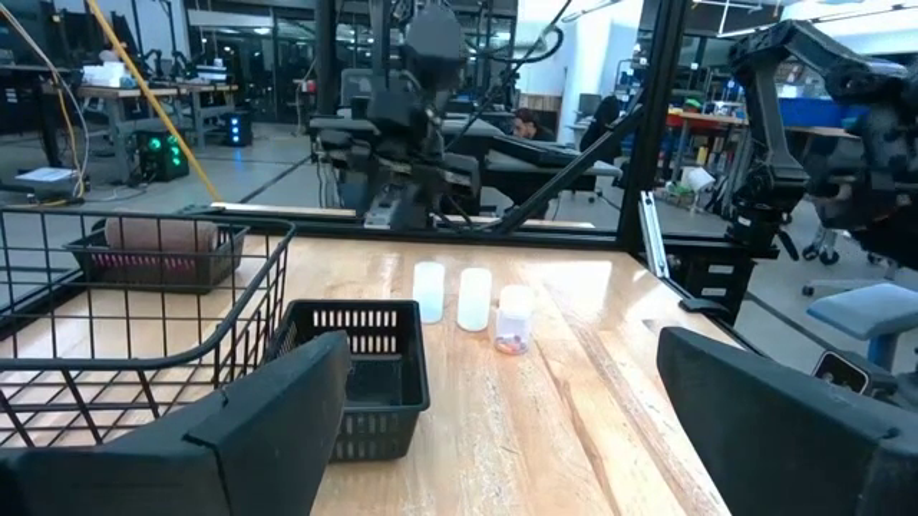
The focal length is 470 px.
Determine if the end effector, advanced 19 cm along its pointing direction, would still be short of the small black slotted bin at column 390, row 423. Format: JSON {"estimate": false}
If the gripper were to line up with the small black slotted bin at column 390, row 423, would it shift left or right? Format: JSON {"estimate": "left"}
